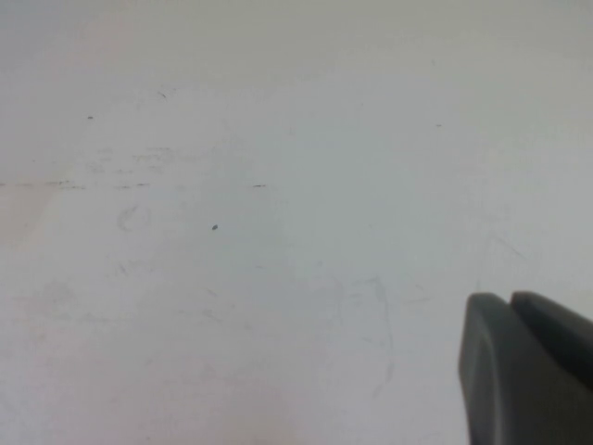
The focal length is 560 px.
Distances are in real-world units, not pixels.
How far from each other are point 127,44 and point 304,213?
307 millimetres

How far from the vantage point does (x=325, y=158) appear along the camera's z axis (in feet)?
1.284

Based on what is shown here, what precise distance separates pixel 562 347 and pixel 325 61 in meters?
0.445

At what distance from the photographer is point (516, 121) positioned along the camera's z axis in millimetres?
413

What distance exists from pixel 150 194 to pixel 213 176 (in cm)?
4.3

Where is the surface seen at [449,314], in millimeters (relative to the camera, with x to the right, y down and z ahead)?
(78, 40, 284)

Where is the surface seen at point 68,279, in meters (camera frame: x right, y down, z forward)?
(-0.127, 0.025, 0.318)

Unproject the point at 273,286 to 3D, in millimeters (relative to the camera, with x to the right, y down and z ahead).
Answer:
(-11, 28, 305)

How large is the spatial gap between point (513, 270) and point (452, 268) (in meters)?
0.032

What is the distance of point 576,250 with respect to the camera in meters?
0.313

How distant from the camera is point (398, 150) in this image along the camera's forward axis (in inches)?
15.50

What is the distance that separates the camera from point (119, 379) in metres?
0.266

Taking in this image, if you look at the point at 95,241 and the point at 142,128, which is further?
the point at 142,128

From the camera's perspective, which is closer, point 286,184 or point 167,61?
point 286,184

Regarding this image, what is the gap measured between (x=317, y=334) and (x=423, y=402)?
0.060 m

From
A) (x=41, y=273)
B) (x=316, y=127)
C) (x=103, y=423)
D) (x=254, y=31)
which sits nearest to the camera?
(x=103, y=423)

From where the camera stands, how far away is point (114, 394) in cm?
26.0

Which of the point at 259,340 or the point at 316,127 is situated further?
the point at 316,127

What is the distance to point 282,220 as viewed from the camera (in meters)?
0.345

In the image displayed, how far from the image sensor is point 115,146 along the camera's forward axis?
16.29 inches

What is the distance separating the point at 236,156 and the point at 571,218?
21.9 centimetres

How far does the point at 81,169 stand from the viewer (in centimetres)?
39.5

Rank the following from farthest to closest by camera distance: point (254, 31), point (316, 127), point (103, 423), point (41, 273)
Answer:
point (254, 31) → point (316, 127) → point (41, 273) → point (103, 423)
